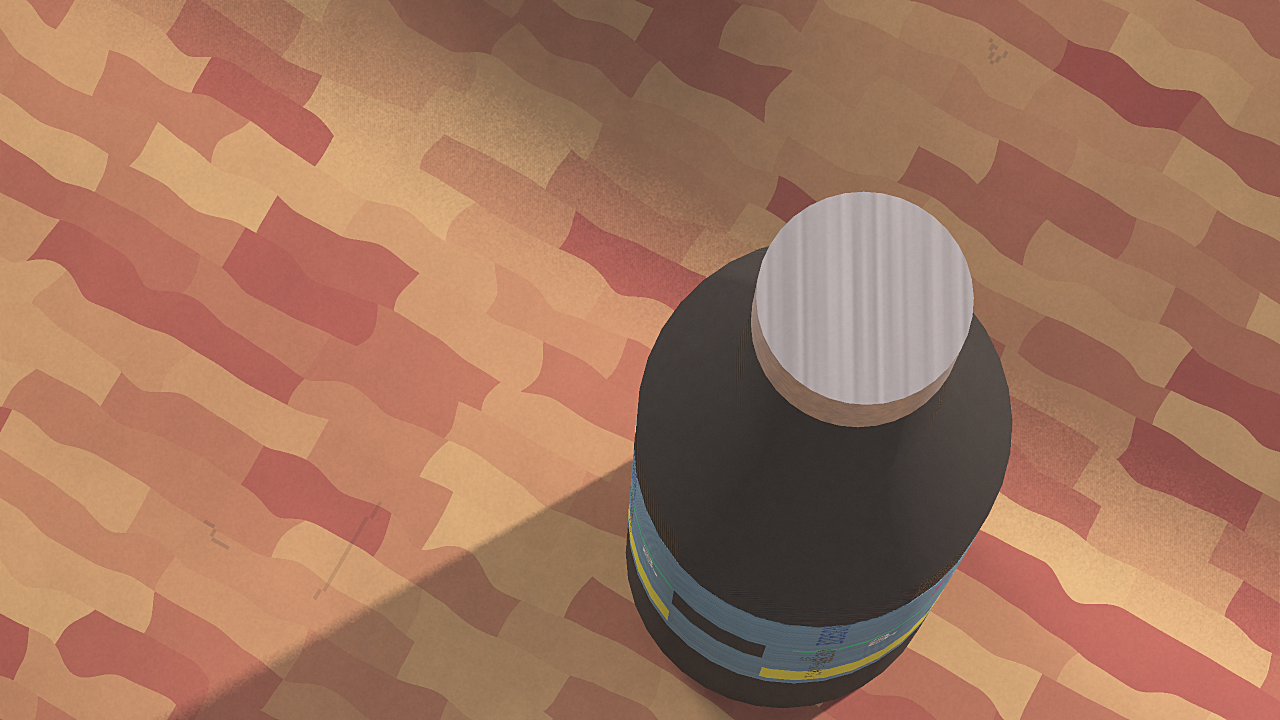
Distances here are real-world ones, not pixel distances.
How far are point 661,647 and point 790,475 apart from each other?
0.171 m

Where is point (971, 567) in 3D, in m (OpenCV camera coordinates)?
(0.064, 0.040, 0.800)

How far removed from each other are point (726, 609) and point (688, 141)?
15.3 cm

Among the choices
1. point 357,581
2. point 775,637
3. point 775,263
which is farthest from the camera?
point 357,581

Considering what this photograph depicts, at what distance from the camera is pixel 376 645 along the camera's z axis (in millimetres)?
795

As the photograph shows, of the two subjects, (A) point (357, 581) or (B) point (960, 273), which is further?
(A) point (357, 581)

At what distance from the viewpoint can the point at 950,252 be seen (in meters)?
0.575

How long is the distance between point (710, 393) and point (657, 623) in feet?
0.471

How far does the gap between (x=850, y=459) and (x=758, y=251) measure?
66mm

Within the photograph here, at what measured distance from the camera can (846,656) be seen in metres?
0.725

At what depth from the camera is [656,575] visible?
2.368ft

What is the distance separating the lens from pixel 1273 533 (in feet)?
2.631

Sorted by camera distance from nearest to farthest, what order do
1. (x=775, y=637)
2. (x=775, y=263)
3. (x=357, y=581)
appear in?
(x=775, y=263) < (x=775, y=637) < (x=357, y=581)

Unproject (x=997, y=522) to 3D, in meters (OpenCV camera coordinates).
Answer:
(0.069, 0.031, 0.801)

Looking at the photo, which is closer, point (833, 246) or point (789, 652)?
point (833, 246)

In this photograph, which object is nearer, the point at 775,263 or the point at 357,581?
the point at 775,263

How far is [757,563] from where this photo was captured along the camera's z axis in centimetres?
65.1

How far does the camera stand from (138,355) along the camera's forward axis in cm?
80.5

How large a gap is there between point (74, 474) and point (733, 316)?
8.17 inches

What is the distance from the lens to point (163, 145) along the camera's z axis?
81.3 centimetres

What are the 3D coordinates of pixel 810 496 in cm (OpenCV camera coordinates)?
(2.6, 2.1, 62.8)

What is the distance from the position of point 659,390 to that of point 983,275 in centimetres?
16.9

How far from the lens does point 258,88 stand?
81.6cm
